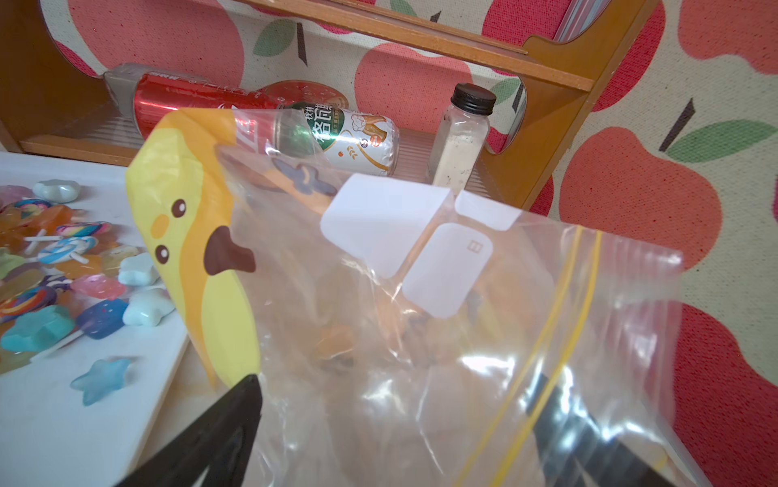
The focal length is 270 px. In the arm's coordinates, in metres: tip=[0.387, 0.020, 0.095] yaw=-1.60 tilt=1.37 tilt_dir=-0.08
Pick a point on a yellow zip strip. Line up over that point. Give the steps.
Yellow zip strip: pixel (531, 423)
Going straight down, the gripper lands at: (358, 466)
Gap right in the picture ≈ 0.091 m
Gap up in the picture ≈ 0.016 m
Picture right, in the arm's axes = (cos(yaw), sin(yaw)) = (cos(-1.60), sin(-1.60)) = (-0.029, -1.000)
Picture up, in the arm's axes = (-sin(yaw), cos(yaw)) = (1.000, -0.029)
Move = gap right × picture right + gap up × picture up = 0.091 × (-0.029, -1.000) + 0.016 × (1.000, -0.029) = (0.013, -0.091) m
Target = tip + move = (0.387, 0.020) + (0.013, -0.091) = (0.400, -0.071) m
Distance to move = √(0.013² + (-0.091)²) = 0.092 m
Lined up before the move (within 0.02 m)? 0.092 ≥ 0.02, so no
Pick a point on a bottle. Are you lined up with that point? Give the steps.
Bottle: pixel (463, 130)
Going straight down, the gripper lands at: (358, 466)
Gap right in the picture ≈ 0.069 m
Gap up in the picture ≈ 0.236 m
Picture right, in the arm's axes = (cos(yaw), sin(yaw)) = (cos(-1.60), sin(-1.60)) = (-0.029, -1.000)
Picture up, in the arm's axes = (-sin(yaw), cos(yaw)) = (1.000, -0.029)
Move = gap right × picture right + gap up × picture up = 0.069 × (-0.029, -1.000) + 0.236 × (1.000, -0.029) = (0.234, -0.076) m
Target = tip + move = (0.387, 0.020) + (0.234, -0.076) = (0.621, -0.056) m
Distance to move = √(0.234² + (-0.076)²) = 0.246 m
Lined up (within 0.02 m)? 0.246 ≥ 0.02, so no
